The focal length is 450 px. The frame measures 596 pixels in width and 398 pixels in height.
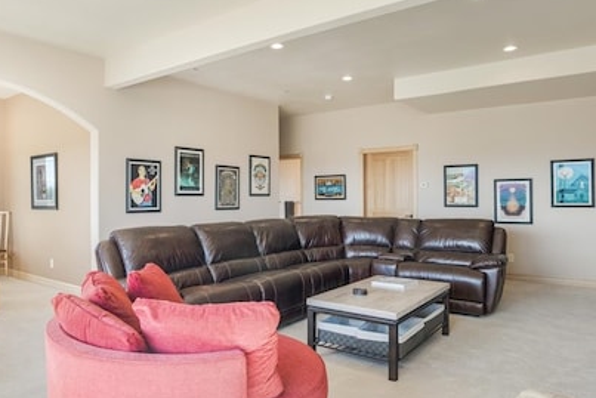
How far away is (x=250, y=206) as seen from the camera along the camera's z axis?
7.16 meters

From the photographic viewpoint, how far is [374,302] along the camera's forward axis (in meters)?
3.38

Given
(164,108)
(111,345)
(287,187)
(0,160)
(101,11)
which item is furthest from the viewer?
(287,187)

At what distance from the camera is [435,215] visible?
7426 mm

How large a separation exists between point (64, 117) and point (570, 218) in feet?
23.2

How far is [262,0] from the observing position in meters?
3.65

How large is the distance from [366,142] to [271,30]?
4.68m

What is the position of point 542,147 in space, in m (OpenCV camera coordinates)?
(3.44, -0.74, 6.60)

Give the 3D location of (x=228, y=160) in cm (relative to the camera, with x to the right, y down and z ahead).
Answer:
(-108, -59, 675)

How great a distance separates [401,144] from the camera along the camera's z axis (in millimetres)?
7696

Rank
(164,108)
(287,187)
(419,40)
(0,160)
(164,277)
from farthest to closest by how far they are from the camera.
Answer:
(287,187) > (0,160) > (164,108) > (419,40) > (164,277)

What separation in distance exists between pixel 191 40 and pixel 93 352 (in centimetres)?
341

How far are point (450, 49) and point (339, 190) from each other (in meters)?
3.83

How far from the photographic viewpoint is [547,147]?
6566 millimetres

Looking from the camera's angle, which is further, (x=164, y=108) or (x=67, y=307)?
(x=164, y=108)

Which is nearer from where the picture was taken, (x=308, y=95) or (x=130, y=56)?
(x=130, y=56)

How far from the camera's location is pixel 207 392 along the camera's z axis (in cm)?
144

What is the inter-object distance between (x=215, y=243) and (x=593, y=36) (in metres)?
4.32

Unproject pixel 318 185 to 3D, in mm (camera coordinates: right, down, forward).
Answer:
(373, -264, 8649)

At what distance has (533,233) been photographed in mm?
6714

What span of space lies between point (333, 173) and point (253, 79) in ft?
9.71

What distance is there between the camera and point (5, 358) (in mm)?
3300

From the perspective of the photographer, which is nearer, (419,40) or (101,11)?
(101,11)
